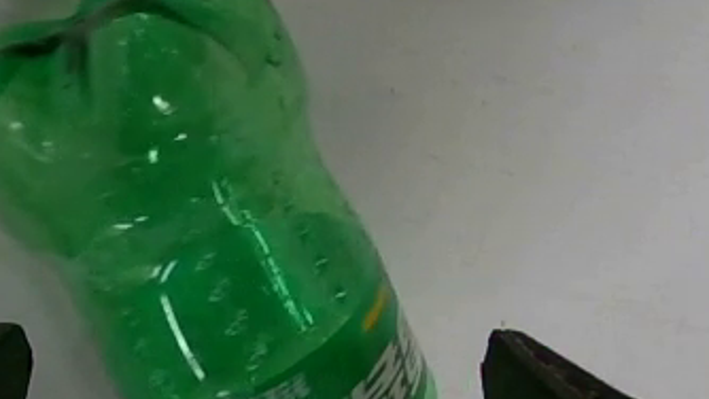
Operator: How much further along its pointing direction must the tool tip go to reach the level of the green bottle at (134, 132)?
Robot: 1.3 cm ahead.
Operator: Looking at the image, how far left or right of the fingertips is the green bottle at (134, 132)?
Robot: Probably 1.7 cm to the left.
